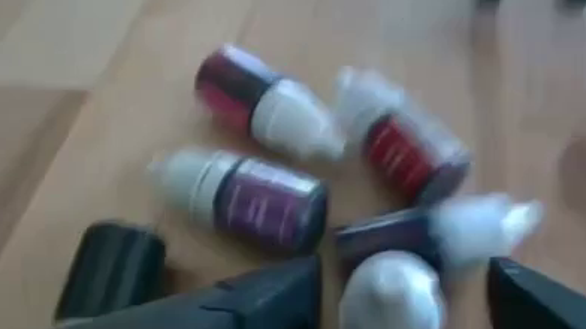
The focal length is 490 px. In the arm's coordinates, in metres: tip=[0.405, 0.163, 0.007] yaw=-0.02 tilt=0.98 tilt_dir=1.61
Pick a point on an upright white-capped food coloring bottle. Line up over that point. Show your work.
Upright white-capped food coloring bottle: at (390, 314)
Going straight down, the gripper lands at: (410, 276)
Offset right in the picture ≈ -0.004 m
Offset up in the picture ≈ -0.019 m
Picture right, in the arm's axes = (cos(yaw), sin(yaw)) = (cos(-0.02), sin(-0.02)) = (1.000, -0.020)
Picture up, in the arm's axes = (-sin(yaw), cos(yaw)) = (0.020, 1.000)
Move = offset right × picture right + offset up × picture up = -0.004 × (1.000, -0.020) + (-0.019) × (0.020, 1.000) = (-0.004, -0.019) m
New position = tip + move = (0.405, 0.163) + (-0.004, -0.019) = (0.401, 0.144) m
Length of the move = √((-0.004)² + (-0.019)²) = 0.019 m
Lined up before moving (within 0.02 m)? 0.019 < 0.02, so yes
